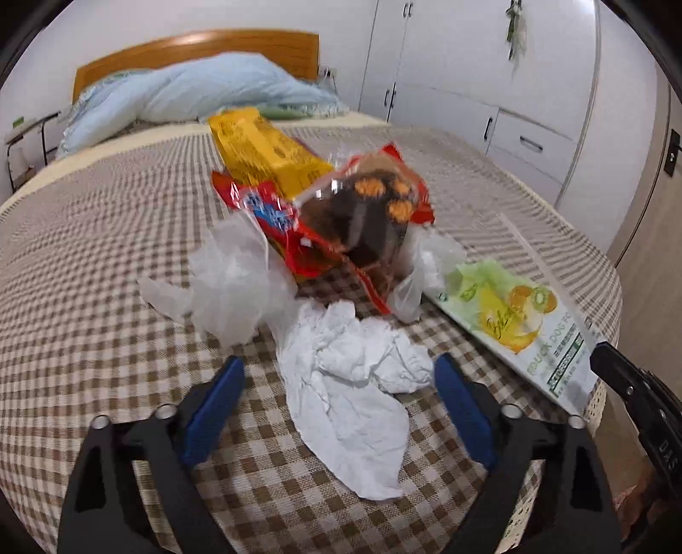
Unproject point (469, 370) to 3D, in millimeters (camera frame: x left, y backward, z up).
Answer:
(-83, -145, -52)

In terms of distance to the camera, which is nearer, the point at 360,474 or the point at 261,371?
the point at 360,474

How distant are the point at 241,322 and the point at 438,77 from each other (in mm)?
1660

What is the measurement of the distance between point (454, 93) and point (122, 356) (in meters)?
1.609

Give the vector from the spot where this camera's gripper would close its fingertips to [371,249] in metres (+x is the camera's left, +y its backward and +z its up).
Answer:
(-0.019, -0.014, 0.056)

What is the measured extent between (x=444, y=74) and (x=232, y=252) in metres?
1.618

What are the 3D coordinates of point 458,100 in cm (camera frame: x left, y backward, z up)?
(-64.3, -102.2, 99.6)

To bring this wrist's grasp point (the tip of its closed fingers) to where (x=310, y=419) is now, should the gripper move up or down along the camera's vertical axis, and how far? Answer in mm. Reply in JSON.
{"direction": "down", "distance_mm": 22}

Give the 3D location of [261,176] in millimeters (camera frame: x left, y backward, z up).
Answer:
(68, -212, 99)

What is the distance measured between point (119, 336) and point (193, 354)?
0.185ft

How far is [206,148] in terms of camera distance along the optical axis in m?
0.432

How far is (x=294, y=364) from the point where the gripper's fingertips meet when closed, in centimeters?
2.4

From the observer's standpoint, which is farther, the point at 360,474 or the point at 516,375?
the point at 516,375

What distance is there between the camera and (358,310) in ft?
0.543

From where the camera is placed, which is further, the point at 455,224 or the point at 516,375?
the point at 455,224

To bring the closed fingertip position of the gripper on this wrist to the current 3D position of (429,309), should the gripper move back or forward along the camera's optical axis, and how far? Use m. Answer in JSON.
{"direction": "forward", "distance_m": 0.051}

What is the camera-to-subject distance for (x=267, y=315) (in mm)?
122

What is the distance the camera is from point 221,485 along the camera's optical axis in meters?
0.077

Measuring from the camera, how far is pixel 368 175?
14.4cm

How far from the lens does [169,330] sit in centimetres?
12.9

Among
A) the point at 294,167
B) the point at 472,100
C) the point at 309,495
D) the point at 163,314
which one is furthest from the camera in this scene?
the point at 472,100

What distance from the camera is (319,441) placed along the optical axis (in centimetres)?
9.7

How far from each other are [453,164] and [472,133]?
0.789 m

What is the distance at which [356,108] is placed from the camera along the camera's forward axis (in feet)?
5.891

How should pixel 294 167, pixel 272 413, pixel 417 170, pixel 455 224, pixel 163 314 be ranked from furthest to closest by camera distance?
pixel 417 170
pixel 455 224
pixel 294 167
pixel 163 314
pixel 272 413

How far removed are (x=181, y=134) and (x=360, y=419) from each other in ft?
3.020

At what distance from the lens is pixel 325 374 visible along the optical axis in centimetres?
11.5
